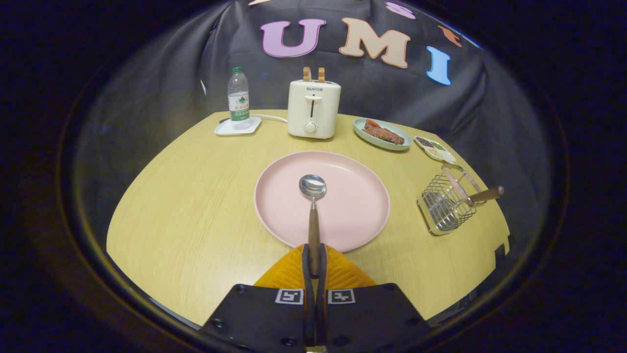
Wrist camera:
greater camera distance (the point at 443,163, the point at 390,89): point at 390,89
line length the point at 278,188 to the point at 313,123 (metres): 0.212
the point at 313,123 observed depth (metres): 0.363
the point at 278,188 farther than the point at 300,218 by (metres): 0.034
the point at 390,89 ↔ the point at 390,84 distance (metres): 0.034
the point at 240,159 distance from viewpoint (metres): 0.318
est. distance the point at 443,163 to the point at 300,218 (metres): 0.553
